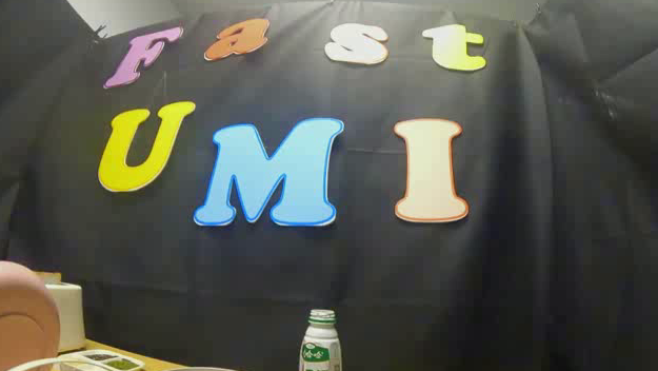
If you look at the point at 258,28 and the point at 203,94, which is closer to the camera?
the point at 203,94

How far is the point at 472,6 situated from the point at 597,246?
1.032 meters

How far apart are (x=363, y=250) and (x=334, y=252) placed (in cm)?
6.3

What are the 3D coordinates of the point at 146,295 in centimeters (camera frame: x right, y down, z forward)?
(-44.8, 26.5, 70.7)

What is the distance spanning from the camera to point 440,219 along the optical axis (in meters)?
0.722

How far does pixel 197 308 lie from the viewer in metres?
0.686

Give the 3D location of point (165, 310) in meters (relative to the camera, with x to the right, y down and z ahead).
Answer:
(-0.392, 0.299, 0.689)

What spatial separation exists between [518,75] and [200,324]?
1109 mm

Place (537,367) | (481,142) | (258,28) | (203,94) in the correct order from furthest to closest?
(258,28) > (203,94) > (481,142) > (537,367)

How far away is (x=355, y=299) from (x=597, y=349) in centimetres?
50.7

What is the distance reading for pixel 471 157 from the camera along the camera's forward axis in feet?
2.544

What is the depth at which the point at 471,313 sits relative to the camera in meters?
0.630

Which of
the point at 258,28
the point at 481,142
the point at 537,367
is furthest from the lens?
the point at 258,28

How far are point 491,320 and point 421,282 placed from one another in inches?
7.14

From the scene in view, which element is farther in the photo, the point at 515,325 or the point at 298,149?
the point at 298,149

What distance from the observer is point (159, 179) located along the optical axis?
82.9 cm

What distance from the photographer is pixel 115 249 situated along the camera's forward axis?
2.502 feet

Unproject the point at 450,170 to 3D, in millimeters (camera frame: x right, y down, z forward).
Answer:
(276, -48, 768)

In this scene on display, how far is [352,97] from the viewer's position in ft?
2.876

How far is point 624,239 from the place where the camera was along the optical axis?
45.9cm

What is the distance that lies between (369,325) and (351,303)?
0.065 meters

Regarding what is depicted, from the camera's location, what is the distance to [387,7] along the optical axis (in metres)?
1.044
